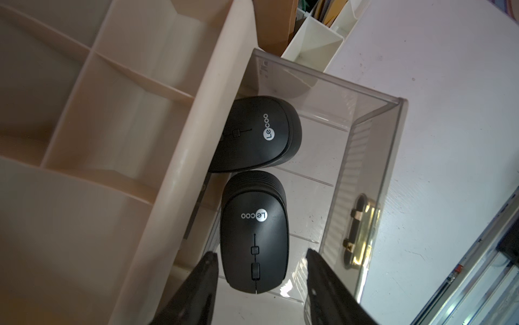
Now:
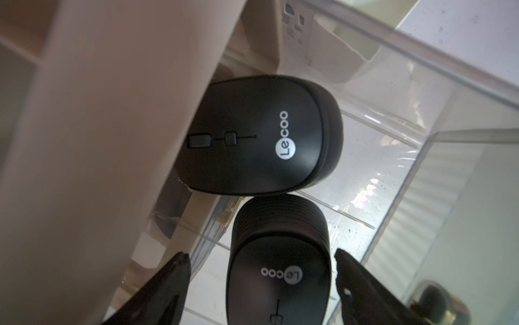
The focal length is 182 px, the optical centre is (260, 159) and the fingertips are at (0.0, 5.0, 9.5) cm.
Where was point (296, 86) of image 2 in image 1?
[267, 100]
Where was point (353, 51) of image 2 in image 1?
[303, 83]
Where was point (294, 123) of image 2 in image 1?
[271, 119]
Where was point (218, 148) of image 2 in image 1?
[229, 140]
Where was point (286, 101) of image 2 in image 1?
[262, 108]
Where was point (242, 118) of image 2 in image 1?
[242, 120]
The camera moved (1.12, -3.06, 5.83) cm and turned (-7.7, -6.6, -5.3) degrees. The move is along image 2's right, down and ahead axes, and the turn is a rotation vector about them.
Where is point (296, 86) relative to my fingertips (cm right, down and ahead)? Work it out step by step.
Same point in image 1: (267, 100)
Lens distortion: small, but non-square pixels can throw off triangulation
Depth by eye ≈ 8.8 cm
Right of the camera ≈ 1.8 cm
Down from the camera ≈ -3.3 cm
Offset = (right, down, depth) - fingertips = (1.8, -3.3, 8.8) - (0.0, 5.0, 9.5) = (1.8, -8.3, -0.7) cm
Between the fingers? no
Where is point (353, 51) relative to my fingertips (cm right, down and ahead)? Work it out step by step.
Same point in image 1: (303, 83)
Lens distortion: small, but non-square pixels can throw off triangulation
Depth by eye ≈ 18.0 cm
Right of the camera ≈ 9.3 cm
Down from the camera ≈ -10.0 cm
Offset = (right, down, depth) - fingertips = (9.3, -10.0, 18.0) - (0.0, 5.0, 9.5) = (9.3, -15.0, 8.5) cm
Between the fingers? no
